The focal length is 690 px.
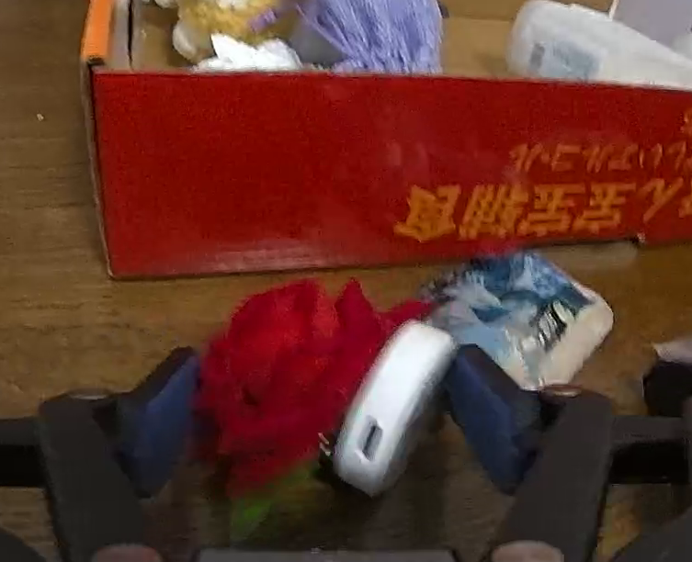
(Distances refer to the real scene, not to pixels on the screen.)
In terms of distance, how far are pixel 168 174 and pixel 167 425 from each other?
3.13 inches

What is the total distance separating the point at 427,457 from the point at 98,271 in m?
0.113

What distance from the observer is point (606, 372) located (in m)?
0.201

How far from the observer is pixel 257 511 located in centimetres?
14.1

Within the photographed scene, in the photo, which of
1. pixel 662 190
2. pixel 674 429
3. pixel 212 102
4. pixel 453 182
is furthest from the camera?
pixel 662 190

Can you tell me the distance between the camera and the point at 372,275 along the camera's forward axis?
8.59 inches

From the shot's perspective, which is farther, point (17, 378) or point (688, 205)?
point (688, 205)

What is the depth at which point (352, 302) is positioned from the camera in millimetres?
147

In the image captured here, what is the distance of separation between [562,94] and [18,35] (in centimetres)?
28.3

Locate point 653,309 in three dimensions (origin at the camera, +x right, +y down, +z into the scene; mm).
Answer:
(108, 12, 225)

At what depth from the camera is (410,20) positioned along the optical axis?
9.97 inches

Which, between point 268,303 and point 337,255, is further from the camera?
point 337,255

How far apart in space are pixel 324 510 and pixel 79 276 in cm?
10.4

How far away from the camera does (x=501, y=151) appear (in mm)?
194

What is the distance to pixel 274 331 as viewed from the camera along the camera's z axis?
5.47 inches

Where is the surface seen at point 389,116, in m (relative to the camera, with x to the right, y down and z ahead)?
(0.011, -0.043, 0.176)

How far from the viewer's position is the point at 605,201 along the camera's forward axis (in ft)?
0.730
